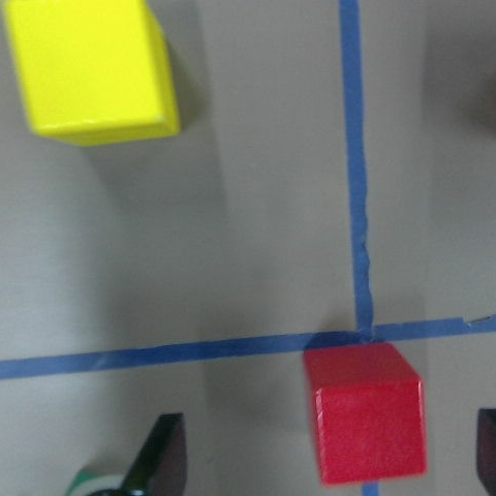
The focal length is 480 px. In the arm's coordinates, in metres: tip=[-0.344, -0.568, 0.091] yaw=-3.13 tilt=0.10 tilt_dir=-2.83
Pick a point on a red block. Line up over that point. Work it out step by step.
Red block: at (366, 392)
Going straight down, the gripper lands at: (298, 344)
Offset right in the image ≈ 0.024 m
Offset up in the image ≈ -0.009 m
Image right, in the arm's axes = (cos(yaw), sin(yaw)) = (cos(-3.13), sin(-3.13)) = (-1.000, -0.012)
Image up, in the arm's axes = (-sin(yaw), cos(yaw)) = (0.012, -1.000)
Move = offset right * image right + offset up * image up = 0.024 * (-1.000, -0.012) + (-0.009) * (0.012, -1.000) = (-0.024, 0.009) m
Goal = tip + move = (-0.344, -0.568) + (-0.024, 0.009) = (-0.368, -0.559) m
Length of the move = sqrt((-0.024)^2 + 0.009^2) = 0.026 m
Lined up already (within 0.02 m)? 0.026 >= 0.02, so no
